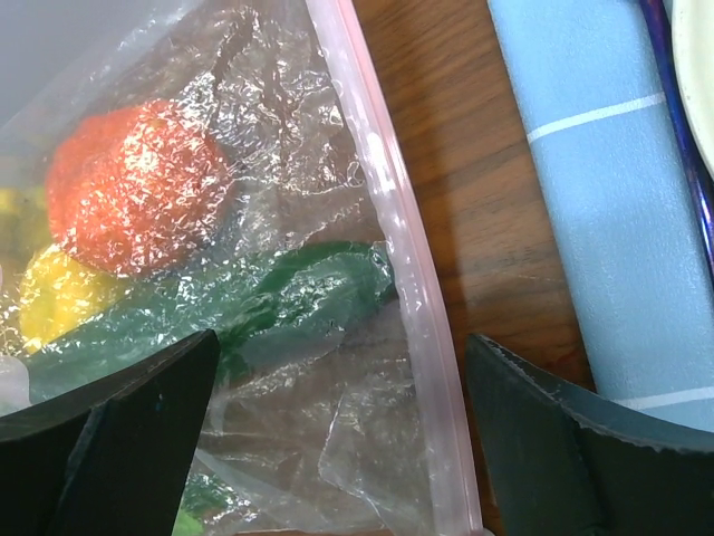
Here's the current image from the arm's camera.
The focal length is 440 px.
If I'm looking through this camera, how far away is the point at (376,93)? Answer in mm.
Close to 143 mm.

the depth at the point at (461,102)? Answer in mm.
Estimated at 154 mm.

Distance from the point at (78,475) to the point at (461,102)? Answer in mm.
150 mm or so.

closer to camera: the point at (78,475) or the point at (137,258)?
Closer: the point at (78,475)

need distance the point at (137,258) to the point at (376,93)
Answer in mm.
Somewhere around 112 mm.

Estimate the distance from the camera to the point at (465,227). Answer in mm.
The camera is 153 mm from the point at (465,227).

